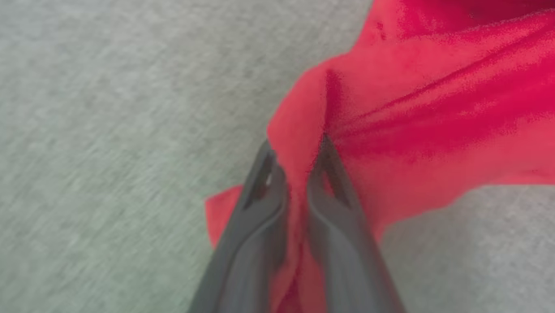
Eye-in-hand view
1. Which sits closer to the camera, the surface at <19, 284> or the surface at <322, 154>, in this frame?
It looks like the surface at <322, 154> is nearer.
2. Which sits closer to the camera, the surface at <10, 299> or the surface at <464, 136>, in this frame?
It looks like the surface at <464, 136> is nearer.
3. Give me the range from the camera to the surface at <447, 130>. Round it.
The surface at <447, 130> sits about 4 in away.
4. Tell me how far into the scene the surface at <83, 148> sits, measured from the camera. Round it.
Approximately 4 in.
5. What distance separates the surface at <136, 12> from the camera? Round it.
Somewhere near 4 in.
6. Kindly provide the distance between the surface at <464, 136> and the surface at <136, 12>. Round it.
My estimate is 4 in.
